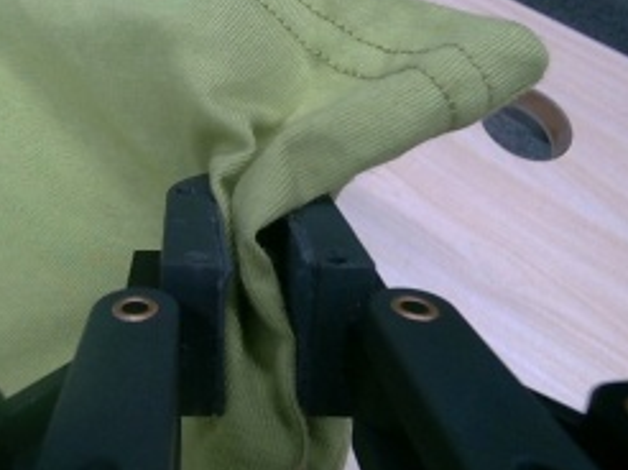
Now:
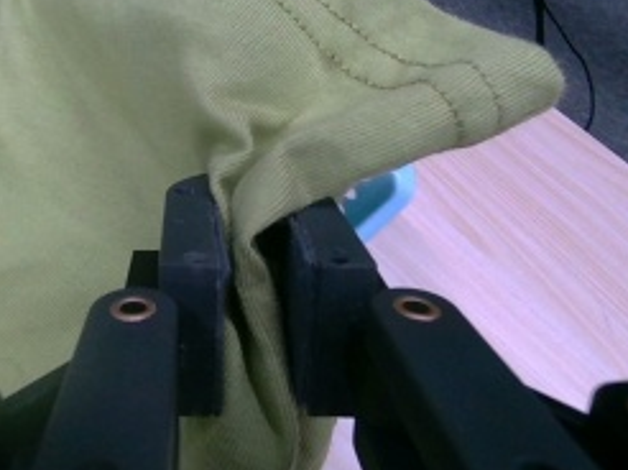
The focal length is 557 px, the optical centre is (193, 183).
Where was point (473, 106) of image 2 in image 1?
moved
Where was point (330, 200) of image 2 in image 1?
on the gripper
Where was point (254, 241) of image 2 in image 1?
moved
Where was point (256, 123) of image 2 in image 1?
moved
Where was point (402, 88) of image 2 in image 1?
moved
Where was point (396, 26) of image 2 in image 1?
moved
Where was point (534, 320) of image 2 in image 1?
hidden
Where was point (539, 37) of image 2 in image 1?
out of view
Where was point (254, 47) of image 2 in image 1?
moved
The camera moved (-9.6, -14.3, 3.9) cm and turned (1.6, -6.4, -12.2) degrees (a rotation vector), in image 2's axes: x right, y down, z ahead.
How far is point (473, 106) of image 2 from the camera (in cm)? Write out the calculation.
Match in image 1: it moved, so can't triangulate
Estimated depth ~ 9.0 cm
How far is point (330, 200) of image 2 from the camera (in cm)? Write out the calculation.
Match in image 1: it moves with the camera, so can't triangulate
Estimated depth ~ 9.2 cm
